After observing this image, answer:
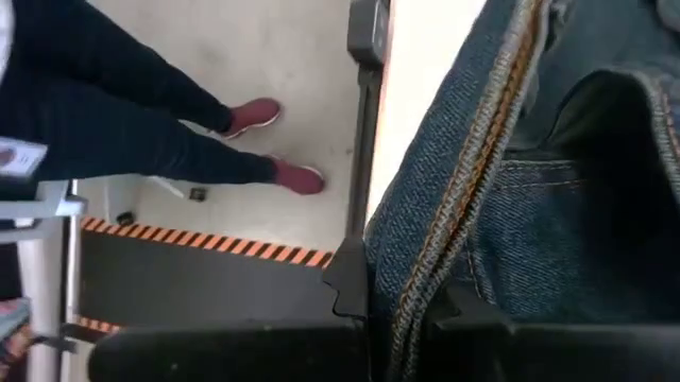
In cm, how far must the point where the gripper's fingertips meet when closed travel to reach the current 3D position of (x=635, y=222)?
16.7

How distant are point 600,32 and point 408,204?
0.263 m

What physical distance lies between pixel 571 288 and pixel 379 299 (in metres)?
0.149

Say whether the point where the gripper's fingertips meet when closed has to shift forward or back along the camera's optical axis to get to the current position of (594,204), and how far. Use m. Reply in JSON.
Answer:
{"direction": "forward", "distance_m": 0.078}

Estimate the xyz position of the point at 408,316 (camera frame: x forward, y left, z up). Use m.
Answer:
(0.070, -0.014, -0.025)

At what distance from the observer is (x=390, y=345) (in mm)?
70

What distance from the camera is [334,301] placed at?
2.52 inches

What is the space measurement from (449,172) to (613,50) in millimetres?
255

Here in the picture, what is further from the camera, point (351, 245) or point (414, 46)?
point (414, 46)

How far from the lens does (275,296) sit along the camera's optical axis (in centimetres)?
126.9

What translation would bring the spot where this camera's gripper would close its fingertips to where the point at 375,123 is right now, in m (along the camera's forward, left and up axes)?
(0.256, -0.027, 0.092)

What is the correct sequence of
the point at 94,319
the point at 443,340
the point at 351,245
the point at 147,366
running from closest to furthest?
1. the point at 147,366
2. the point at 443,340
3. the point at 351,245
4. the point at 94,319

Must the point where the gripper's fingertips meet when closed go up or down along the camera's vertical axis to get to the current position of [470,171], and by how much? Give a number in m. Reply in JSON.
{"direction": "up", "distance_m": 0.023}

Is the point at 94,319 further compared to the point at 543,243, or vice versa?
the point at 94,319

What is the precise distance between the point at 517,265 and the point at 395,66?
25.4 centimetres

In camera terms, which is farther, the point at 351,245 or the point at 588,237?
the point at 588,237

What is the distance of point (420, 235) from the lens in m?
0.076

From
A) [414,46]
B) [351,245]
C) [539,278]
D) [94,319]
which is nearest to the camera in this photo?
[351,245]

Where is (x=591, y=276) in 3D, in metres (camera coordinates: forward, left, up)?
(0.176, -0.130, -0.043)

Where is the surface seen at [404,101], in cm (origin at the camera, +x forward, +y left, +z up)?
(35.5, -6.6, 9.4)

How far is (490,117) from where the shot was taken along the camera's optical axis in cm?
7.6

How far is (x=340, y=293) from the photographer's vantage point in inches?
2.65

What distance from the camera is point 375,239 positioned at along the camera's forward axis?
0.274 ft

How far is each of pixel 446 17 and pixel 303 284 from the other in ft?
3.476

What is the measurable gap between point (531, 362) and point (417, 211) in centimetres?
4.3

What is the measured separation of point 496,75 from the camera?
7.7 centimetres

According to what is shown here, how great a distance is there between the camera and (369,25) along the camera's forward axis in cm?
34.0
